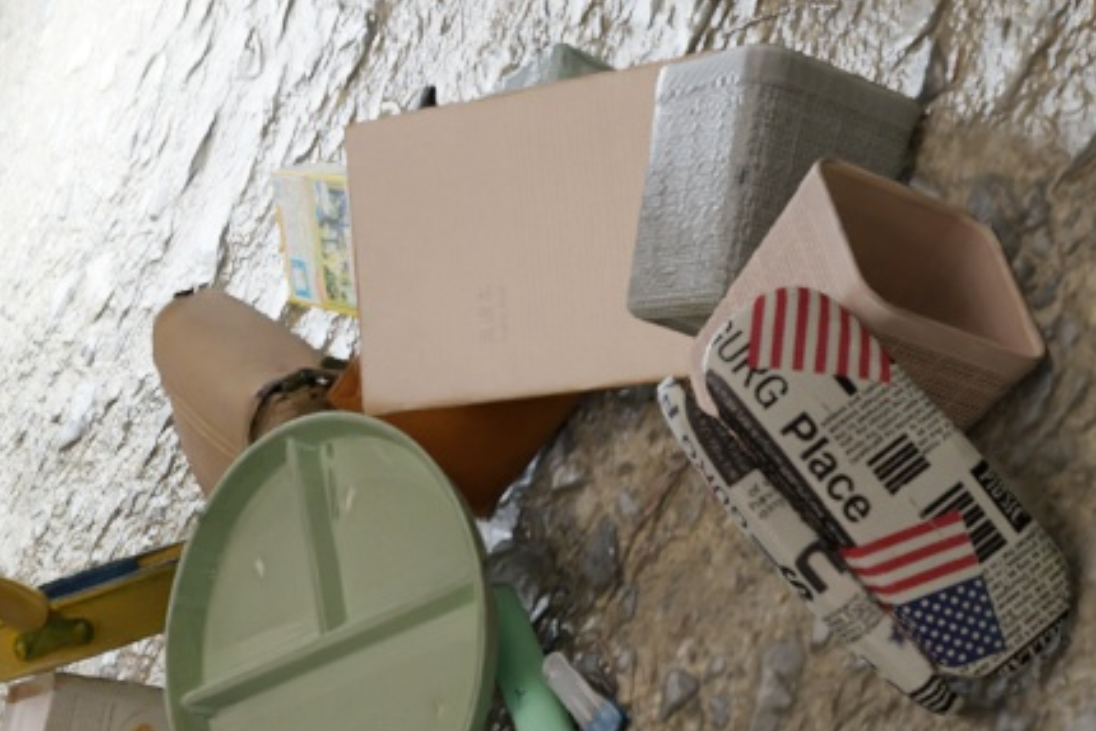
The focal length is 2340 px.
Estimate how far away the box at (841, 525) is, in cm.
85.9
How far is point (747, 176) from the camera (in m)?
0.968
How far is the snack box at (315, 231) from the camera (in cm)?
142.5
